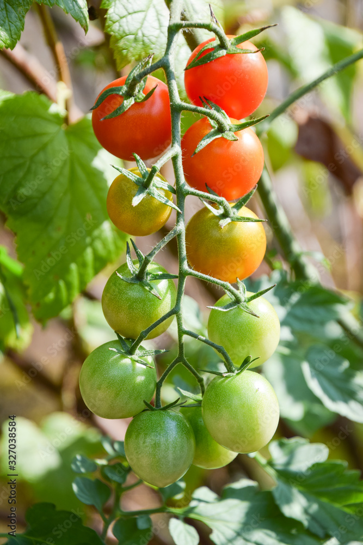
The breadth of the green unripe tomato @ <241, 411> is about 2.8 centimetres.
The breadth of the red ripe tomato @ <135, 122> is about 3.1 centimetres.
The breadth of the cherry tomato cluster is about 6.2 centimetres.
The distance between the lens and the green unripe tomato @ <241, 411> is 21.6 centimetres.
Measured end to end, the green calyx @ <225, 49> is approximately 3.6 centimetres.
The distance between the lens and the cherry tomato cluster is 23.6 centimetres.
